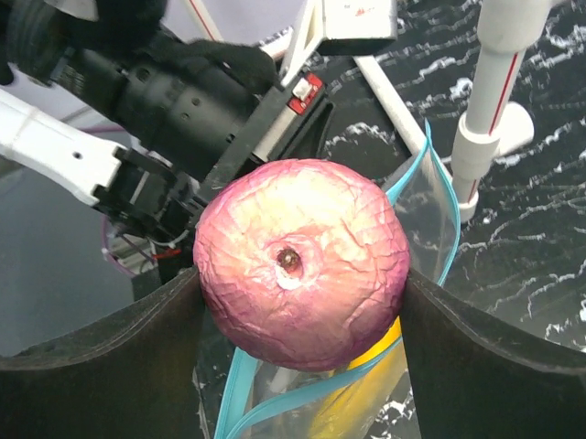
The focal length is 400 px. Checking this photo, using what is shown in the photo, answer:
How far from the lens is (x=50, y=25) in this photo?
164 mm

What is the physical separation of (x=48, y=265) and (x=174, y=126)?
51.0 centimetres

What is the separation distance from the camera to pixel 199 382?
0.457 meters

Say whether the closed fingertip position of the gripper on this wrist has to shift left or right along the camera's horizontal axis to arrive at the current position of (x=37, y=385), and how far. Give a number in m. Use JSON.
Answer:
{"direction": "left", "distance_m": 0.039}

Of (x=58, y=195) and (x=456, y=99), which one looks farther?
(x=58, y=195)

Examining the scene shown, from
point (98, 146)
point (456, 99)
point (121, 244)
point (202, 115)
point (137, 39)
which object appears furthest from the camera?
point (121, 244)

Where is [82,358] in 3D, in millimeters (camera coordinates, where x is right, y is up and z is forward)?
(-35, -23, 67)

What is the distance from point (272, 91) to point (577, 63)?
50.0cm

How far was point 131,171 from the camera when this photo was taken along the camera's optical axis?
423 mm

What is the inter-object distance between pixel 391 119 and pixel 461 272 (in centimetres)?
21.9

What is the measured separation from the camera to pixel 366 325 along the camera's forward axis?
0.121 m

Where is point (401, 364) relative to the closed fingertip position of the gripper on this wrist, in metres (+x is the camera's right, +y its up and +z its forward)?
(0.109, -0.130, 0.255)

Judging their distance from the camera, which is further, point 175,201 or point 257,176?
point 175,201

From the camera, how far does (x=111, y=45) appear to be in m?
0.170

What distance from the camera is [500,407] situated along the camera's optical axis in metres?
0.067

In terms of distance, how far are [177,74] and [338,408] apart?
1.125 feet

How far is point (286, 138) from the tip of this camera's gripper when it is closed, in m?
0.076

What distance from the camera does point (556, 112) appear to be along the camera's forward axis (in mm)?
472

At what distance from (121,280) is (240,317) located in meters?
0.477

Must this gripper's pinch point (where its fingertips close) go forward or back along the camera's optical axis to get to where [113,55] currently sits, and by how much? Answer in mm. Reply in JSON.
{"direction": "forward", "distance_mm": 29}

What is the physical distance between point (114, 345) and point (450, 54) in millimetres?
596

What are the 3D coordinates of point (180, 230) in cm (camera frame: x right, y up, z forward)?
(-14.3, -1.4, 51.2)

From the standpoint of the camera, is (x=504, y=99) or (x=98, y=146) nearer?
(x=504, y=99)

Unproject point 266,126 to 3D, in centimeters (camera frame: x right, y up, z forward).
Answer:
(-1.2, 4.4, 19.0)

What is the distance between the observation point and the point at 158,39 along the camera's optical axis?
0.183 meters

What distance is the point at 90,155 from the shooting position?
0.404 m

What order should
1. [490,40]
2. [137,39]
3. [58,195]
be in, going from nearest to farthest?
[137,39] < [490,40] < [58,195]
